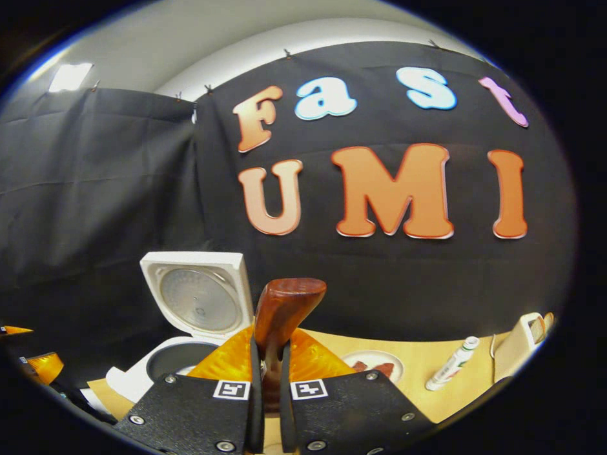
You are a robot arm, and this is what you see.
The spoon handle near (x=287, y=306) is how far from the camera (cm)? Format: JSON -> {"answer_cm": 8.5}
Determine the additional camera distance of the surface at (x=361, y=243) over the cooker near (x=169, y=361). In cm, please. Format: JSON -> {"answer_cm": 29.8}
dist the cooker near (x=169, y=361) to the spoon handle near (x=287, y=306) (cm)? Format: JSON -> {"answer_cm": 50.2}
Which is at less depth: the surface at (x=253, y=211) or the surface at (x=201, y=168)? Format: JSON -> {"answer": "surface at (x=253, y=211)"}
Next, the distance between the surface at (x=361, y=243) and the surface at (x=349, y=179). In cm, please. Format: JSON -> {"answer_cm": 22.0}
